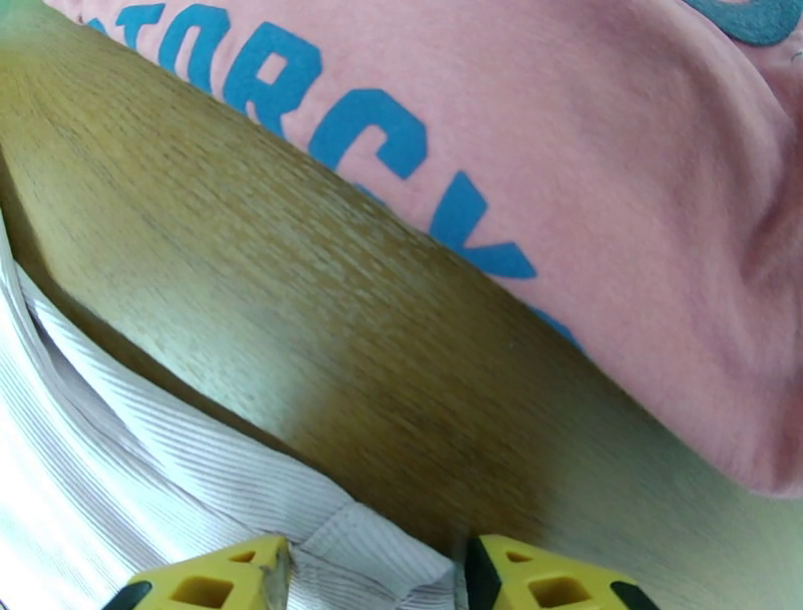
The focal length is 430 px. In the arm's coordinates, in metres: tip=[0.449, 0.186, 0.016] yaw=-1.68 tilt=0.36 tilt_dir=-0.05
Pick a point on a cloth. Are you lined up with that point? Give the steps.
Cloth: pixel (123, 482)
Going straight down, the gripper lands at: (399, 544)
Error right in the image ≈ -0.075 m
Error up in the image ≈ 0.009 m
Image right, in the arm's axes = (cos(yaw), sin(yaw)) = (cos(-1.68), sin(-1.68)) = (-0.109, -0.994)
Image up, in the arm's axes = (-sin(yaw), cos(yaw)) = (0.994, -0.109)
Move = error right × image right + error up × image up = -0.075 × (-0.109, -0.994) + 0.009 × (0.994, -0.109) = (0.017, 0.074) m
Goal = tip + move = (0.449, 0.186) + (0.017, 0.074) = (0.466, 0.260) m
Length of the move = √(0.017² + 0.074²) = 0.076 m
Lined up (within 0.02 m)? 0.076 ≥ 0.02, so no
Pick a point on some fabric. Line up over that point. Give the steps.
Fabric: pixel (600, 150)
Going straight down, the gripper lands at: (399, 544)
Error right in the image ≈ 0.034 m
Error up in the image ≈ 0.082 m
Image right, in the arm's axes = (cos(yaw), sin(yaw)) = (cos(-1.68), sin(-1.68)) = (-0.109, -0.994)
Image up, in the arm's axes = (-sin(yaw), cos(yaw)) = (0.994, -0.109)
Move = error right × image right + error up × image up = 0.034 × (-0.109, -0.994) + 0.082 × (0.994, -0.109) = (0.078, -0.043) m
Goal = tip + move = (0.449, 0.186) + (0.078, -0.043) = (0.527, 0.143) m
Length of the move = √(0.078² + (-0.043)²) = 0.089 m
Lined up to begin with (within 0.02 m)? 0.089 ≥ 0.02, so no
